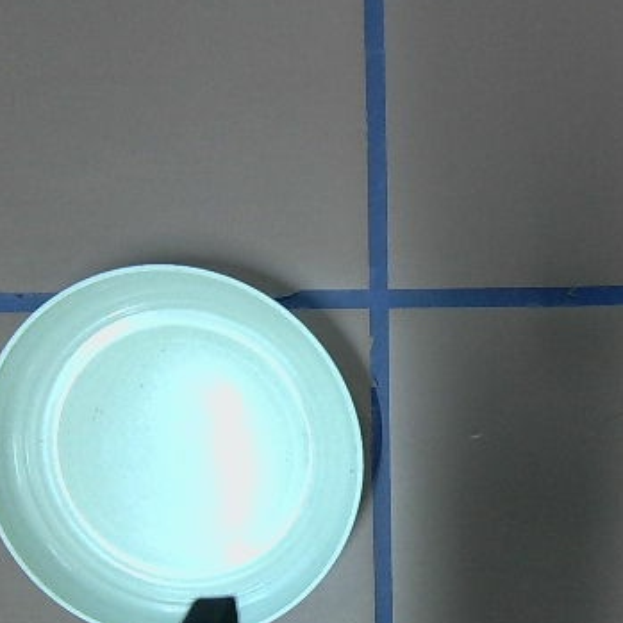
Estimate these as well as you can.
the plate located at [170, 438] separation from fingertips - 31.9 cm
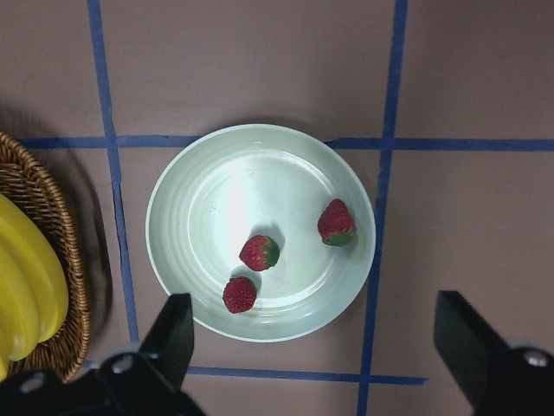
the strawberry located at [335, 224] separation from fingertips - 17.2 cm
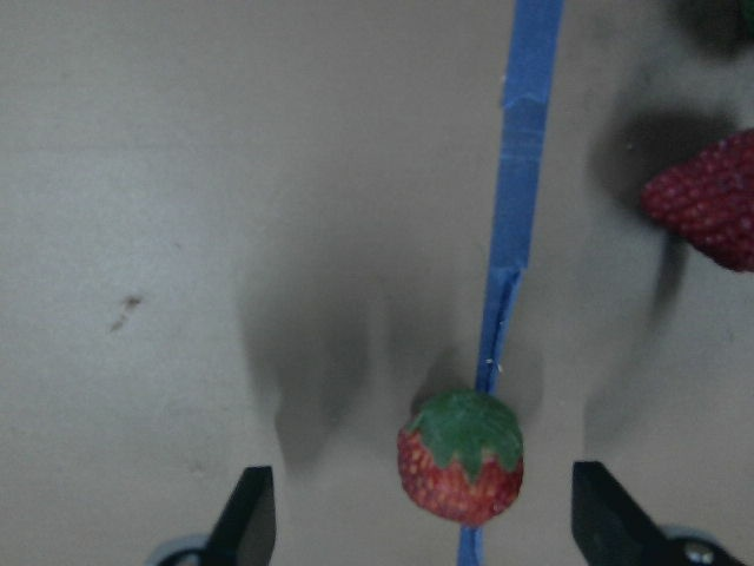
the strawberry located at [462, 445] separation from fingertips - 4.0 cm
